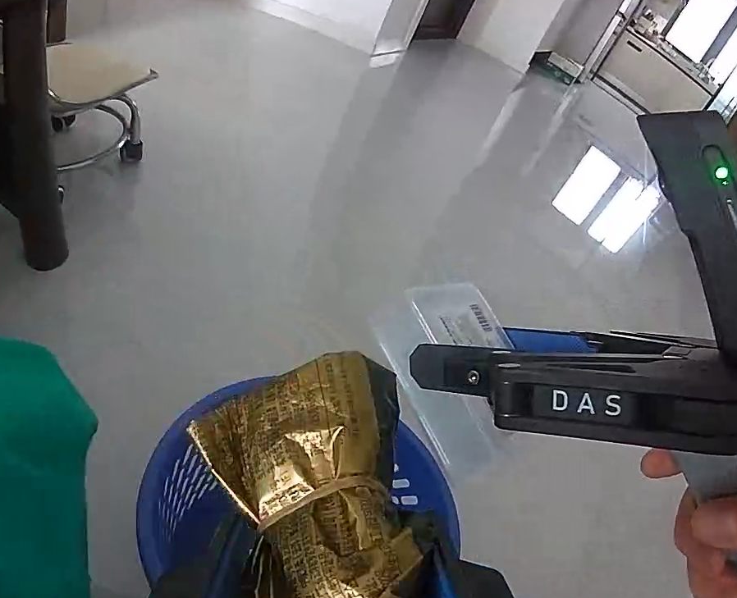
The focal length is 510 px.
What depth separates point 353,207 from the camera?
3.605 feet

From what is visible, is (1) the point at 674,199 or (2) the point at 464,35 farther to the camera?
(2) the point at 464,35

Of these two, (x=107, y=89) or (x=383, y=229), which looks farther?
(x=383, y=229)

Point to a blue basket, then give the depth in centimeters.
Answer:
[170,491], 34.5 centimeters

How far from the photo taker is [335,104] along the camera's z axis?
1477 millimetres

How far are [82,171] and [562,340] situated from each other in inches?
38.48

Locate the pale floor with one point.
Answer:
(293, 229)

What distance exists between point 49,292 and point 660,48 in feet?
19.115

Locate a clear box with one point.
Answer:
(451, 424)

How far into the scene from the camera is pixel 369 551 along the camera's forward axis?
0.095 meters

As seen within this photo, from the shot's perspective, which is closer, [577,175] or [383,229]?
[383,229]

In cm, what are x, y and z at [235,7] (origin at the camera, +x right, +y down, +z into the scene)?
(-56.9, -140.1, 202.1)

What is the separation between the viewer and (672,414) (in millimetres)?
115

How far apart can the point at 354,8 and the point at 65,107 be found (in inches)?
63.34

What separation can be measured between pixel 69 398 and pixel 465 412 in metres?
0.183

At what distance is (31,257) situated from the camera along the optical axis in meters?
0.682

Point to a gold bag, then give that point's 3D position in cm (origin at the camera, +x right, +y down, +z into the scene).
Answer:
[326, 516], at (-0.9, 4.7, 10.1)

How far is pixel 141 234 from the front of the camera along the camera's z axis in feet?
2.689

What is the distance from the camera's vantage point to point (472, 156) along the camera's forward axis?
1.586 m

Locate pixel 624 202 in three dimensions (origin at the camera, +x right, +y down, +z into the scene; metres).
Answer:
(1.125, -0.478, 2.014)

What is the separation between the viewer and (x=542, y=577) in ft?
2.125
